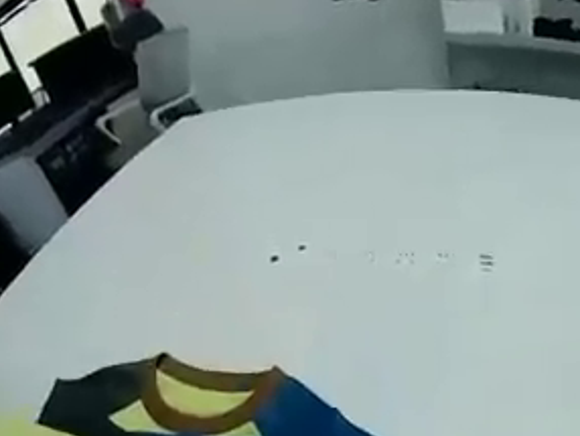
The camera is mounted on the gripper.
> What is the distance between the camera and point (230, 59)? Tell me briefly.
About 248.2 cm from the camera.
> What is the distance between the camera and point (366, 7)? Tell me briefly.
About 226.5 cm from the camera.
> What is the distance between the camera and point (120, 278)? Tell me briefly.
About 52.5 cm from the camera.
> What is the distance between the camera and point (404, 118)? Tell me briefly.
About 75.8 cm from the camera.
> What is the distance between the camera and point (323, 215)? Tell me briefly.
About 53.0 cm from the camera.
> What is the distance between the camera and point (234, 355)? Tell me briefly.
About 36.9 cm from the camera.
